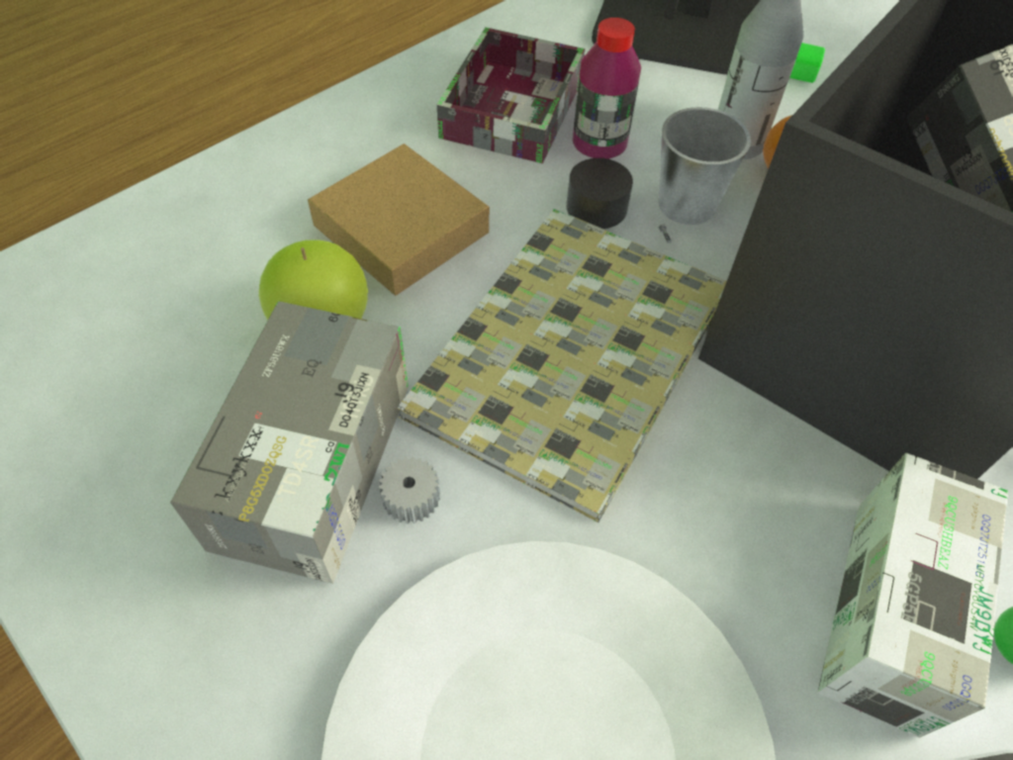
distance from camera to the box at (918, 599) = 43.8 cm
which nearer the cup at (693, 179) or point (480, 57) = The cup at (693, 179)
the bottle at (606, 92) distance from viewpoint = 69.2 cm
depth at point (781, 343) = 55.4 cm
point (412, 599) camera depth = 49.2 cm
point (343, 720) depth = 45.2 cm
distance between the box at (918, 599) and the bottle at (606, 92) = 46.8 cm
